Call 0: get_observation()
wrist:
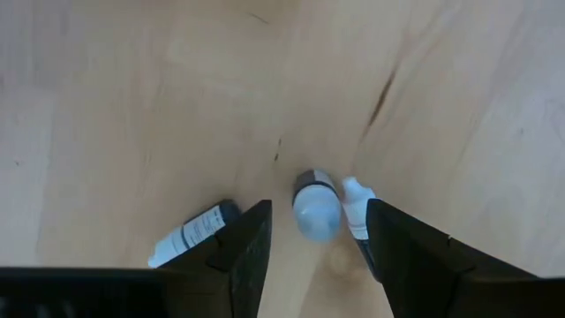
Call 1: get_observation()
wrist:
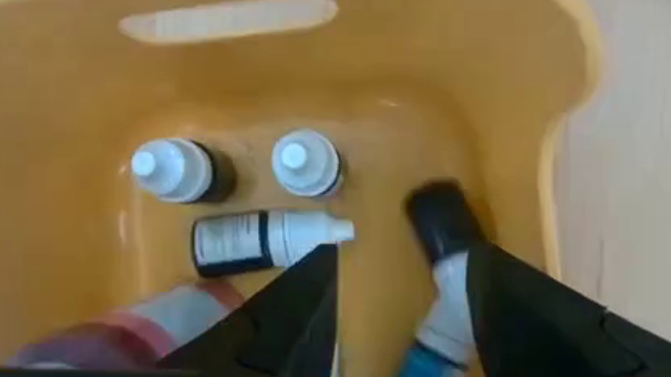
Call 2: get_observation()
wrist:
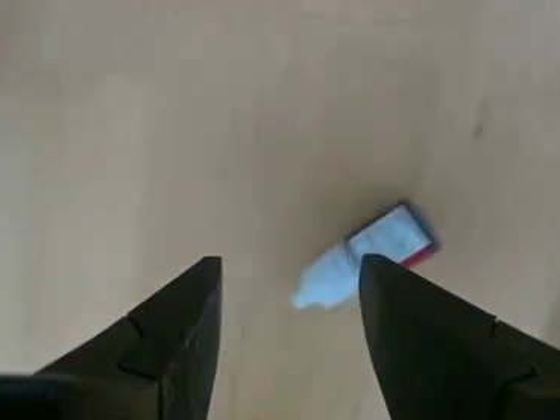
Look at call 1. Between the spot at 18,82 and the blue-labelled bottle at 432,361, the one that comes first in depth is the spot at 18,82.
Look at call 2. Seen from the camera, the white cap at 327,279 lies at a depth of 6.7 inches.
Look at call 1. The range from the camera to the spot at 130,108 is 5.8 inches.
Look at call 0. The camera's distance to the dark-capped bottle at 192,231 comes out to 4.9 inches.
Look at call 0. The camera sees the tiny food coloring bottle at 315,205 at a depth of 4.2 inches.
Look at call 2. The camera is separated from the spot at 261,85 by 6.4 inches.
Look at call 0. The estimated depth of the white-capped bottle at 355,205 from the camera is 4.7 inches.
